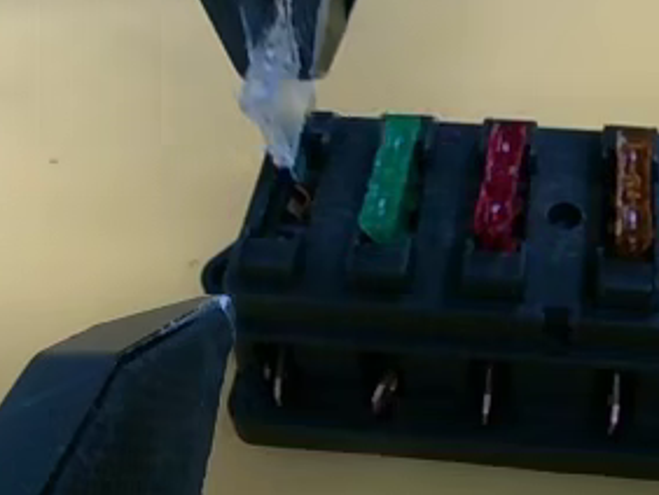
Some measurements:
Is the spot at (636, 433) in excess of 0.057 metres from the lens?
Yes
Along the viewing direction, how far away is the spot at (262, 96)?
About 0.116 metres
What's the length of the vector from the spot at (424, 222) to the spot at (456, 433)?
About 0.031 metres
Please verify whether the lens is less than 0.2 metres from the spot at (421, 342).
Yes
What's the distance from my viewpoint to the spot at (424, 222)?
About 0.130 metres
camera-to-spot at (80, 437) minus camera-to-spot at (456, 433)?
About -0.062 metres
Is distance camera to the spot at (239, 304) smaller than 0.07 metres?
No
